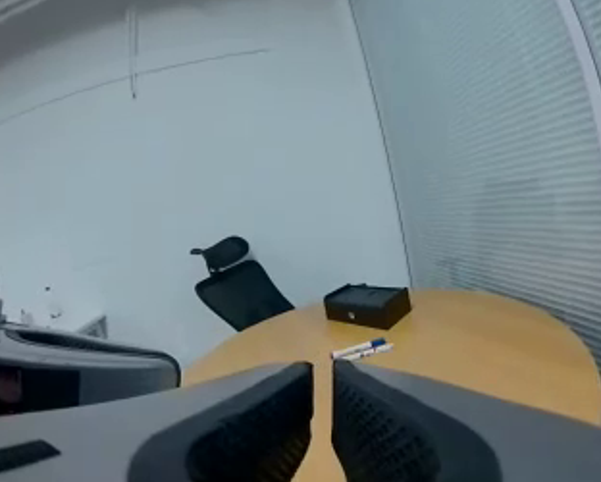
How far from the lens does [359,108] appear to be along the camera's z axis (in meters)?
1.602

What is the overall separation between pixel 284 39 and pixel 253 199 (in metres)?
1.093

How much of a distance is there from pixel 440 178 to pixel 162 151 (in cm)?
159.5

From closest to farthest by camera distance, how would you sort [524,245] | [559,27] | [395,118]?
[559,27] < [524,245] < [395,118]

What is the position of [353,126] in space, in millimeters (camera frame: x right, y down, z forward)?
(327, -713, 1706)

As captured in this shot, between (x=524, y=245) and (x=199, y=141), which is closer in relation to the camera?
(x=524, y=245)

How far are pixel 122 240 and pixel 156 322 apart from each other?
0.572 meters

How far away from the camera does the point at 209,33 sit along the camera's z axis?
164.7 cm

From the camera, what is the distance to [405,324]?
852mm

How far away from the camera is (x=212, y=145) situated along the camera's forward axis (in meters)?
1.709

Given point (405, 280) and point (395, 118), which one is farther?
point (405, 280)

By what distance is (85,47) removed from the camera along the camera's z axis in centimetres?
159.5

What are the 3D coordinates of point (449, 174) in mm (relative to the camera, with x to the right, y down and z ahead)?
(594, -259, 1054)

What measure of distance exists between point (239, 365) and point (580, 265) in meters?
0.972

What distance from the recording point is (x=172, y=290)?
5.807ft

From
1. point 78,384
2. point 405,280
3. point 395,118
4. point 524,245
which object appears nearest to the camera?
point 78,384

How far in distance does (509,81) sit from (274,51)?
151.9 centimetres

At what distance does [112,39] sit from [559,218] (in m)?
2.645

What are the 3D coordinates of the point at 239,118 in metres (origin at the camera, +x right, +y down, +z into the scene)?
(-0.385, -0.755, 1.702)

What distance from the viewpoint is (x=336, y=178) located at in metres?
1.748

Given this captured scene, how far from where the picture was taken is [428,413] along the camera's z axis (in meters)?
0.066

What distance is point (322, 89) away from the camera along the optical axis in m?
1.701

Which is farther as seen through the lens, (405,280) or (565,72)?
(405,280)
